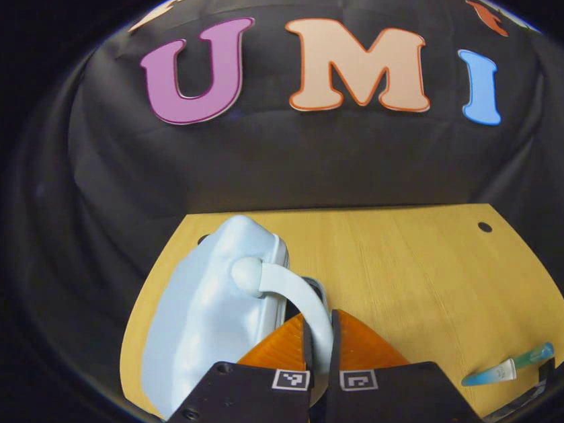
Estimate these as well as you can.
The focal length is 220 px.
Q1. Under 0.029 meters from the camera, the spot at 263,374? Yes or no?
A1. no

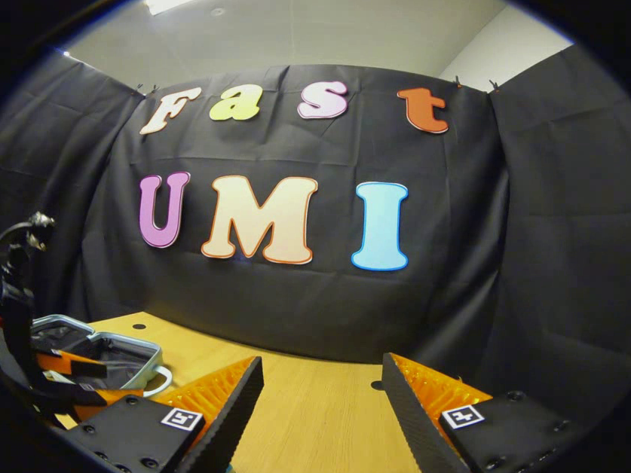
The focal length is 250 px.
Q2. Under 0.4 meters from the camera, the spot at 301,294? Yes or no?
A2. no

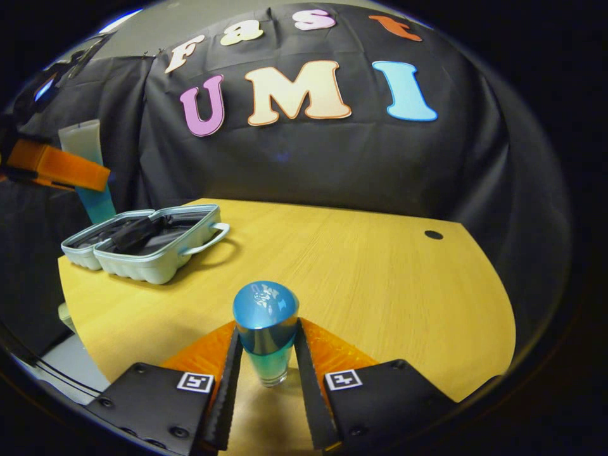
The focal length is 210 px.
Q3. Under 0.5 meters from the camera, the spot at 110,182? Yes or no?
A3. no

